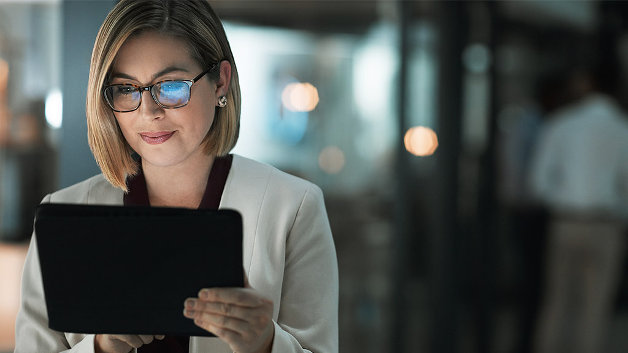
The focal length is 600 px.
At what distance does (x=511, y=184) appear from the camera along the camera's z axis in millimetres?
4199

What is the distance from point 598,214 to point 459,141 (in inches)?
39.8

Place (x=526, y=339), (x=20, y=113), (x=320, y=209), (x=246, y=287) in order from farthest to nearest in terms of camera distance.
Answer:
(x=526, y=339) > (x=20, y=113) > (x=320, y=209) > (x=246, y=287)

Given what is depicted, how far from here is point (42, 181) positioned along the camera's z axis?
3668 millimetres

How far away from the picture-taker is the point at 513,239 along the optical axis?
422 cm

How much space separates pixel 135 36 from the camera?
2.48 ft

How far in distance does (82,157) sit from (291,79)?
10.6 feet

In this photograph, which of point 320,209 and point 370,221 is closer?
point 320,209

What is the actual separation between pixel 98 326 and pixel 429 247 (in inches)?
148

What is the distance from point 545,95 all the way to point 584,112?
0.27m

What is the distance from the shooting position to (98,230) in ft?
2.28

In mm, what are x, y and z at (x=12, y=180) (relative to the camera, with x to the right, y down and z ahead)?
(-1833, 24, 3660)

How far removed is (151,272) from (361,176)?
369cm

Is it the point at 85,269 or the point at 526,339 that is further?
the point at 526,339

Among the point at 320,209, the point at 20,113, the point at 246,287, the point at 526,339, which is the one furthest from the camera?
the point at 526,339

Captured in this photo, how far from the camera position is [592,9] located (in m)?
3.89

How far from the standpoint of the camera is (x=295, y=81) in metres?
4.23

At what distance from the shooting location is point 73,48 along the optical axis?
103 cm

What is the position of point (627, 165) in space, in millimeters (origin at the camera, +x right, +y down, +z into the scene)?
(1974, -68, 3795)

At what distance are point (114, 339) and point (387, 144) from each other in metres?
3.65

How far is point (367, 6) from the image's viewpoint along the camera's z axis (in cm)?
430

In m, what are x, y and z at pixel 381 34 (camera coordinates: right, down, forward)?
(0.48, -1.02, 4.30)

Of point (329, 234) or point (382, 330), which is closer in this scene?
point (329, 234)
